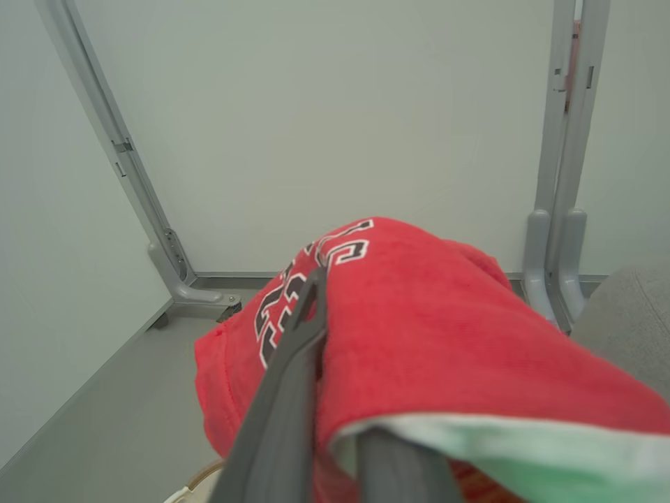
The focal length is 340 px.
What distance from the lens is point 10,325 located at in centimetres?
58.3

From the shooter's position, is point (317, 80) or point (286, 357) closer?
point (286, 357)

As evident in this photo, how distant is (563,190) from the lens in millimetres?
680

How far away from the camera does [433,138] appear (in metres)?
0.69

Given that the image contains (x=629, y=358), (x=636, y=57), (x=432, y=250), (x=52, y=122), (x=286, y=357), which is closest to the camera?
(x=286, y=357)

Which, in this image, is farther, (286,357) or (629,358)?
(629,358)

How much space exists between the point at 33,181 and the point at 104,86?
0.31m

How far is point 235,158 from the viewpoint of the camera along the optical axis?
830 mm

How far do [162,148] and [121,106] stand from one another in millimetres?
140

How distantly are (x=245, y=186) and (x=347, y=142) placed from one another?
29.1 centimetres

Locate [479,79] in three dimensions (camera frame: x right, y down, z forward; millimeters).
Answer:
(261, -311, 624)

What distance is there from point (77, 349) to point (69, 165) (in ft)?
1.28

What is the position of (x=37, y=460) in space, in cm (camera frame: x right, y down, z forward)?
(-64.2, 45.2, 68.5)

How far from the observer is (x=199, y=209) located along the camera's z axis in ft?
3.09

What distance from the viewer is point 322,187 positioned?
2.670ft

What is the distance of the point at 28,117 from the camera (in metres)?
0.61

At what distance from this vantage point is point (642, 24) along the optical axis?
519 mm

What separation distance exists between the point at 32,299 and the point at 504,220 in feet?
3.17

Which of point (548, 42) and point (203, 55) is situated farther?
point (203, 55)

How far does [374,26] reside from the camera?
0.62 metres

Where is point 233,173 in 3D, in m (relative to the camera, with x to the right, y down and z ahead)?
(-0.256, -0.196, 0.853)

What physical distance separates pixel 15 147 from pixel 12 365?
403mm

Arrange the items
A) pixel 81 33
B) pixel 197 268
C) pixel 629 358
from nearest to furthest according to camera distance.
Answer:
pixel 629 358 → pixel 81 33 → pixel 197 268
